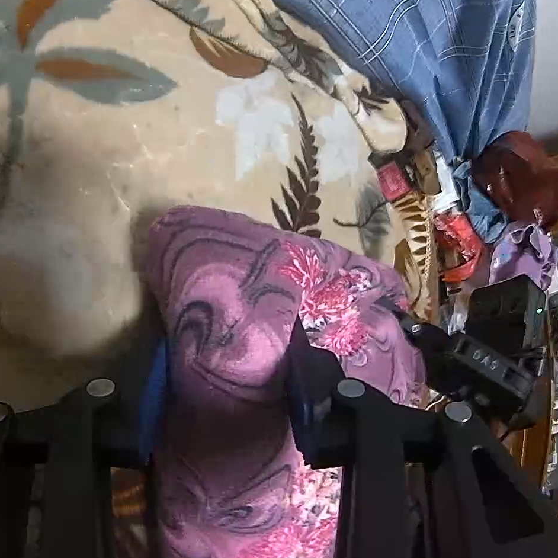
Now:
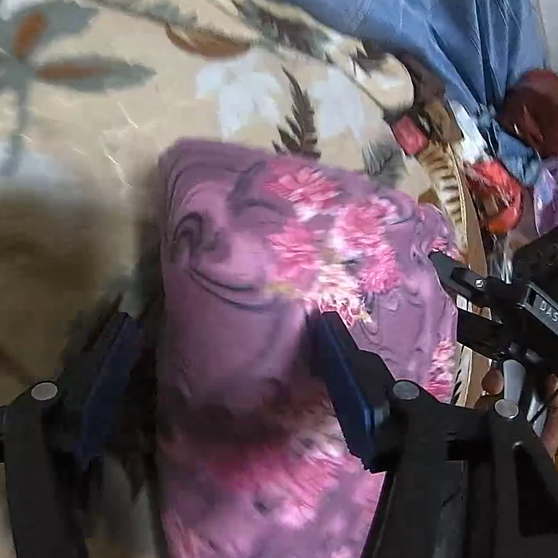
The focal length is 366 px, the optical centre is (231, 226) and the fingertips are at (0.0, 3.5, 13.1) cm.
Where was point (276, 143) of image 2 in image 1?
[285, 187]
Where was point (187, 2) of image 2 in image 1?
[217, 2]
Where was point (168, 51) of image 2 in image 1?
[191, 59]
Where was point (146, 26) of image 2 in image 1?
[170, 24]
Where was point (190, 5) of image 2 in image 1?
[219, 7]
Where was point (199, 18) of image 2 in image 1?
[226, 25]
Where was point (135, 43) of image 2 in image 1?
[157, 43]
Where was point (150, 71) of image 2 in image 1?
[170, 84]
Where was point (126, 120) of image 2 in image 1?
[140, 149]
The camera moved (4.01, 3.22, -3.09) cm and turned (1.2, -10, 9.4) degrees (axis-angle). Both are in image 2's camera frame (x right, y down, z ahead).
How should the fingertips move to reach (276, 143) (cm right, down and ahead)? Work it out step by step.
In image 1: (285, 187)
Lens distortion: small
Without the rotation = (285, 187) rotated by (-1.2, 10, -9.4) degrees = (345, 179)
Disparity in x = 345 - 276 = 69 px
Pixels from centre = 345 - 231 = 114 px
Depth = (focal length × move right - pixels from centre × move ahead) / disparity = (366 × 4.01 - 114 × (-3.09)) / 69 = (1467.66 - (-352.26)) / 69 = 1819.92 / 69 = 26.4 cm
Right of the camera ≈ 3.3 cm
Down from the camera ≈ -6.2 cm
Offset = (right, down, depth) - fingertips = (3.3, -6.2, 26.4) - (0.0, 3.5, 13.1) = (3.3, -9.7, 13.3) cm
Between the fingers? no
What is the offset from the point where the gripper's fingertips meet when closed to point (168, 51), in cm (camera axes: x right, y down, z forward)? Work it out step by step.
In image 1: (191, 59)
Lens distortion: noticeable, but triangulation still works here
Without the rotation = (191, 59) rotated by (-1.2, 10, -9.4) degrees = (229, 73)
Disparity in x = 229 - 168 = 61 px
Pixels from centre = 229 - 231 = -2 px
Depth = (focal length × move right - pixels from centre × move ahead) / disparity = (366 × 4.01 - (-2) × (-3.09)) / 61 = (1467.66 - 6.18) / 61 = 1461.48 / 61 = 24.0 cm
Right of the camera ≈ -4.6 cm
Down from the camera ≈ -12.8 cm
Offset = (right, down, depth) - fingertips = (-4.6, -12.8, 24.0) - (0.0, 3.5, 13.1) = (-4.6, -16.3, 10.9) cm
Between the fingers? no
